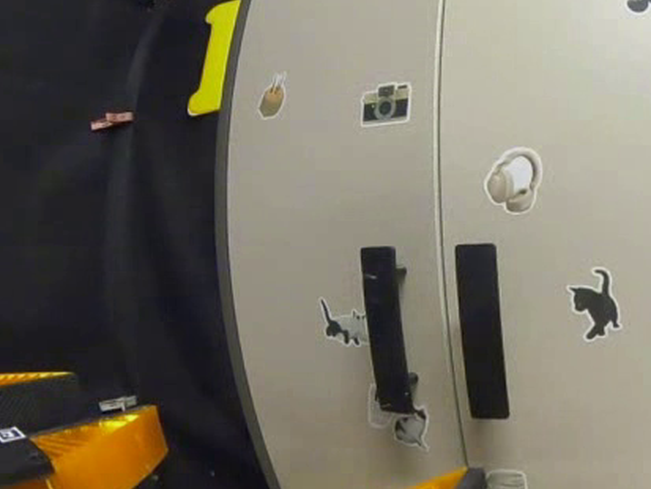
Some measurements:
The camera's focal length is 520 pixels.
Prompt: What depth would a depth sensor at the camera report for the spot at 561,455? Tell me briefly.
Response: Estimated at 0.354 m.

Prompt: What depth would a depth sensor at the camera report for the spot at 229,74? Tell me briefly.
Response: Estimated at 0.526 m.

Prompt: What depth would a depth sensor at the camera report for the spot at 511,447? Tell me briefly.
Response: Estimated at 0.376 m.

Prompt: What depth would a depth sensor at the camera report for the spot at 494,401? Tell me briefly.
Response: Estimated at 0.378 m.

Prompt: What depth would a depth sensor at the camera report for the spot at 620,291? Tell me briefly.
Response: Estimated at 0.325 m.

Prompt: What depth would a depth sensor at the camera report for the spot at 213,423? Tell me briefly.
Response: Estimated at 1.198 m.

Prompt: depth of the spot at 588,483
Tell me briefly.
Response: Maybe 0.343 m.

Prompt: Give the 3D distance separating the spot at 494,401 and the spot at 511,447. Tell me briefly.
Response: Just about 0.052 m.

